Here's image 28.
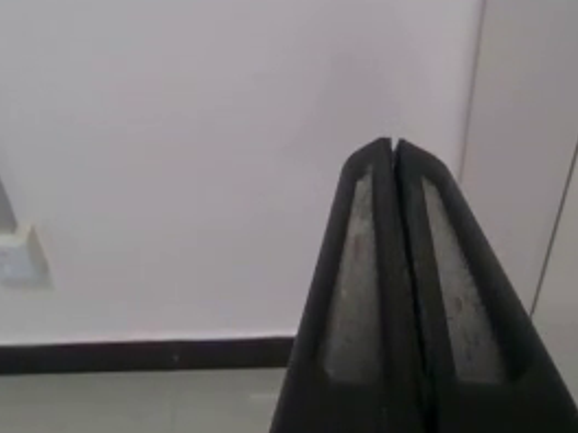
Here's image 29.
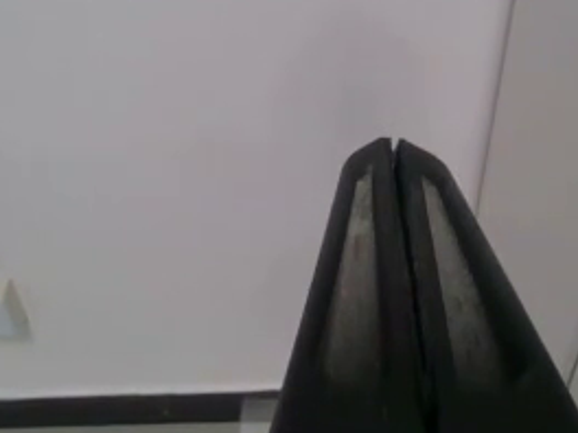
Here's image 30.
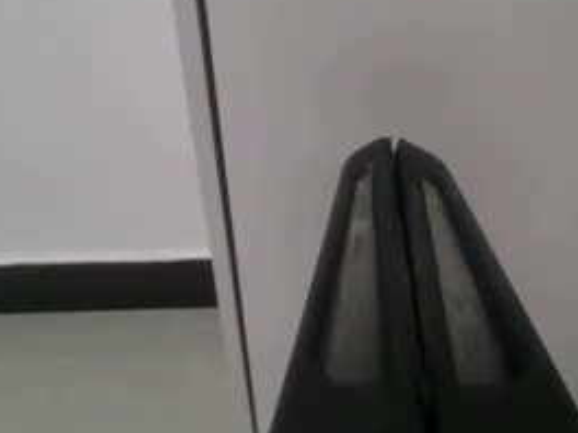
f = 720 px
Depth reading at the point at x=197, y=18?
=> 0.248m
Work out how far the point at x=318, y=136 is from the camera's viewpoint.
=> 0.289m
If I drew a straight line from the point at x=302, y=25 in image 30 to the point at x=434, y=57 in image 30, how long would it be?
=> 0.052m
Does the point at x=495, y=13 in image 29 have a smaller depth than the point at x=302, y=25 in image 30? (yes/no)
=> No
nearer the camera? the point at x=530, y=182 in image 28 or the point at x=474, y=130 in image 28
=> The point at x=530, y=182 in image 28
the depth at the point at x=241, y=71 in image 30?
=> 0.267m
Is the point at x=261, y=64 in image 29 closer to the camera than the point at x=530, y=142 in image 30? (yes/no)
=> No
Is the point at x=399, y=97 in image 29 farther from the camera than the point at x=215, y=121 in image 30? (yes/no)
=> Yes
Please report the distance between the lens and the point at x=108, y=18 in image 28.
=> 0.678m
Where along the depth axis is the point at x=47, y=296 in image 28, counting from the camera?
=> 0.945m
